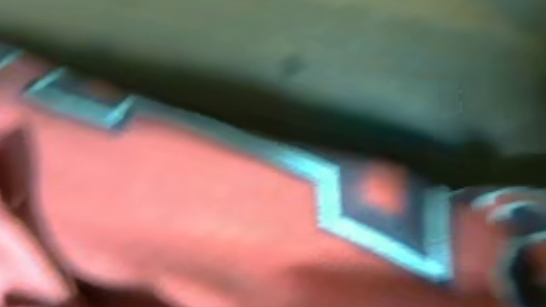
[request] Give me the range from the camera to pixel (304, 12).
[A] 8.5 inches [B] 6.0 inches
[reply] B
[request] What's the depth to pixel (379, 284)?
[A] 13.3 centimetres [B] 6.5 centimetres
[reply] A
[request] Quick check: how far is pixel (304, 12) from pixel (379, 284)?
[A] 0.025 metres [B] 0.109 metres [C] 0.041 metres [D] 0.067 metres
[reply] D
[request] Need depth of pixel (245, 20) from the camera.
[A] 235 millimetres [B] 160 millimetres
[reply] B
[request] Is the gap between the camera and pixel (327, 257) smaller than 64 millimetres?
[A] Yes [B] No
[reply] B
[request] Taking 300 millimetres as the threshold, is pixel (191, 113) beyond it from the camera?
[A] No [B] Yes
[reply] A
